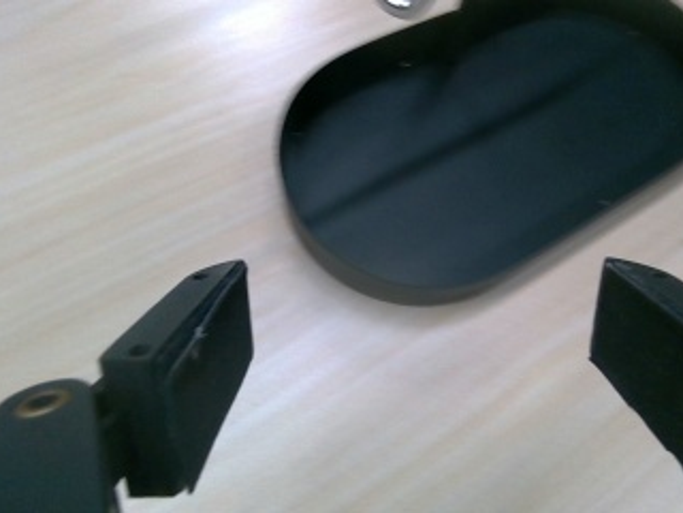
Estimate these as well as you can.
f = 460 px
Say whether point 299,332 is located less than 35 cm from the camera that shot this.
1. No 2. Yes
2
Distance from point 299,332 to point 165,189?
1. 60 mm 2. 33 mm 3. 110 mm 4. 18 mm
3
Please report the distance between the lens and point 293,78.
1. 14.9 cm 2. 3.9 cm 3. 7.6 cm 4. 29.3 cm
4
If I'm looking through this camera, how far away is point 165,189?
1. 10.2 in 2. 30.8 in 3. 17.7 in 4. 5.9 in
1
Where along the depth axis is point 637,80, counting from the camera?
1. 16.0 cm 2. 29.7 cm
2
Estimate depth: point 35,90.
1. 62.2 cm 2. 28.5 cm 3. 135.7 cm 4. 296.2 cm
2
